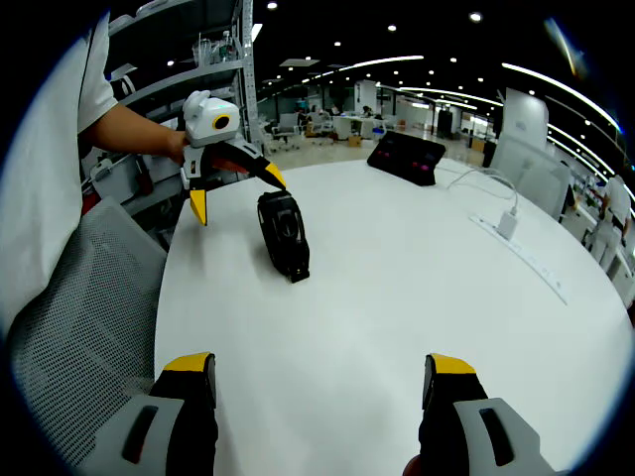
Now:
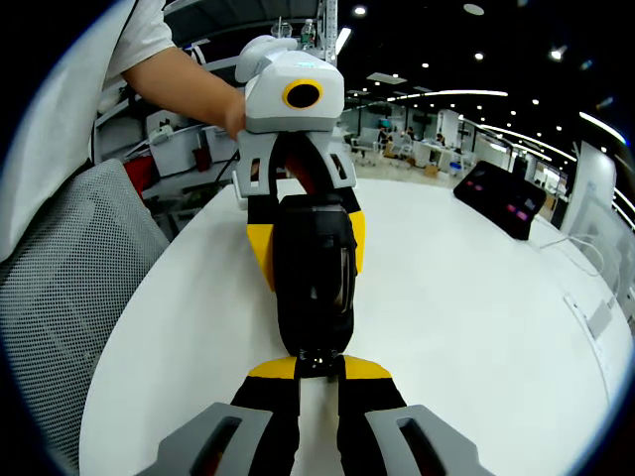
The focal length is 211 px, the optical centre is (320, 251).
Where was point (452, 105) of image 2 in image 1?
[368, 75]
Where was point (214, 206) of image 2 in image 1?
[183, 218]
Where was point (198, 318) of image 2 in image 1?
[221, 283]
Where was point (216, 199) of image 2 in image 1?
[183, 211]
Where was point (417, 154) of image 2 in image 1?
[338, 128]
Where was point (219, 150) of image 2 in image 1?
[156, 170]
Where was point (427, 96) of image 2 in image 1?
[341, 71]
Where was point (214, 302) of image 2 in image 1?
[226, 271]
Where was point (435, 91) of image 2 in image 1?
[349, 66]
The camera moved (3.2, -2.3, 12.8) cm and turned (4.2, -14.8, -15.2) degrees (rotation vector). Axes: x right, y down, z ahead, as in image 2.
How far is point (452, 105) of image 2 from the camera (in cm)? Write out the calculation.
Match in image 1: (368, 75)
Lens distortion: too large to triangulate
Depth by eye ~ 371.9 cm
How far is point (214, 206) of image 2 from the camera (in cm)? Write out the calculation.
Match in image 1: (183, 218)
Lens distortion: too large to triangulate
Depth by eye ~ 35.9 cm
